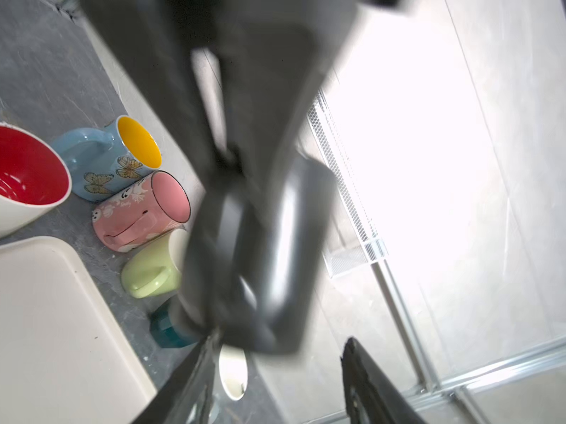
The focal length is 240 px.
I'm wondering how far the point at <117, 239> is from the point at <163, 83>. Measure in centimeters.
Around 36.4cm.
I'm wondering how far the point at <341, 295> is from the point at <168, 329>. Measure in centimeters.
Around 42.9cm.
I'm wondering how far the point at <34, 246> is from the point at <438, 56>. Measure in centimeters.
Around 77.3cm.
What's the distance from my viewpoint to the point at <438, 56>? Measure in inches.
Somewhere near 20.8in.
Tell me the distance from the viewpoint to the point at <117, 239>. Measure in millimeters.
351mm from the camera.
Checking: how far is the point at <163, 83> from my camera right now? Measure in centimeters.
Maybe 6.4cm.
